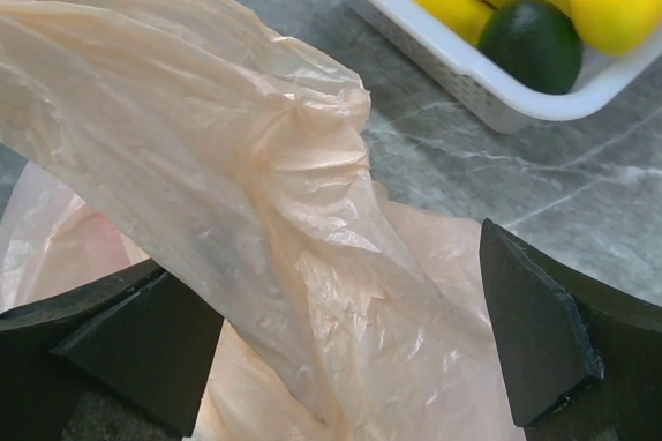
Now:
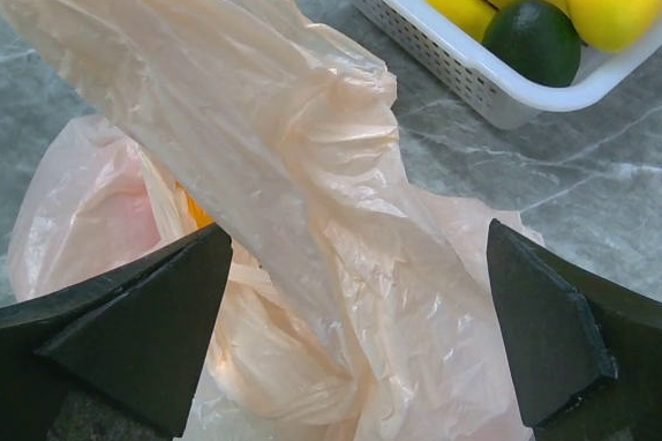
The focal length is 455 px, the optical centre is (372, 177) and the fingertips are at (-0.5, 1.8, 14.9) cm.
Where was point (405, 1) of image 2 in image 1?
[394, 4]
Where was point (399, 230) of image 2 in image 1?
[373, 264]
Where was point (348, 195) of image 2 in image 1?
[317, 227]
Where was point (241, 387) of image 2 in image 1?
[216, 427]
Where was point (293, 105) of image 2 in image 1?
[254, 131]
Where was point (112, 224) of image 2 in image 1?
[90, 247]
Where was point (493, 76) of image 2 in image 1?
[487, 84]
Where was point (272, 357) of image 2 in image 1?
[251, 391]
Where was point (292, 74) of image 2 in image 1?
[247, 100]
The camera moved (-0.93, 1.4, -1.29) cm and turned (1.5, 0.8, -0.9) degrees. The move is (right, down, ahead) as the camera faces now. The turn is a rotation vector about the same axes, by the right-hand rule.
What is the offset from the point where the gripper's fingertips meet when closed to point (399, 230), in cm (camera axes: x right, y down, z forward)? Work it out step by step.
Same point in image 1: (373, 264)
Lens distortion: small
Corrected for the turn = (373, 264) rotated by (-1.5, -0.8, 0.9) degrees = (365, 276)
Shift in y = 276 - 230 = 46 px
Pixels from centre = 276 - 177 = 99 px
Depth = (focal length * move down - pixels from centre * move ahead) / shift = (455 * 1.4 - 99 * (-1.29)) / 46 = (637 - (-127.71)) / 46 = 764.71 / 46 = 16.6 cm
Right of the camera = (x - centre x) * depth / focal length = (399 - 372) * 16.6 / 455 = 1.0 cm
Down from the camera = (y - centre y) * depth / focal length = (230 - 177) * 16.6 / 455 = 1.9 cm
Offset = (right, down, depth) - fingertips = (1.0, 1.9, 16.6) - (-0.5, 1.8, 14.9) = (1.5, 0.1, 1.7) cm
Is that point where the fingertips would close? maybe
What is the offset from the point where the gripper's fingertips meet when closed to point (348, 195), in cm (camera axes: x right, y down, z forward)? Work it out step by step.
Same point in image 1: (317, 227)
Lens distortion: small
Corrected for the turn = (317, 227) rotated by (-1.5, -0.8, 0.9) degrees = (309, 238)
Shift in y = 238 - 195 = 43 px
Pixels from centre = 238 - 177 = 61 px
Depth = (focal length * move down - pixels from centre * move ahead) / shift = (455 * 1.4 - 61 * (-1.29)) / 43 = (637 - (-78.69)) / 43 = 715.69 / 43 = 16.6 cm
Right of the camera = (x - centre x) * depth / focal length = (348 - 372) * 16.6 / 455 = -0.9 cm
Down from the camera = (y - centre y) * depth / focal length = (195 - 177) * 16.6 / 455 = 0.7 cm
Offset = (right, down, depth) - fingertips = (-0.9, 0.7, 16.6) - (-0.5, 1.8, 14.9) = (-0.4, -1.1, 1.7) cm
Is that point where the fingertips would close? no
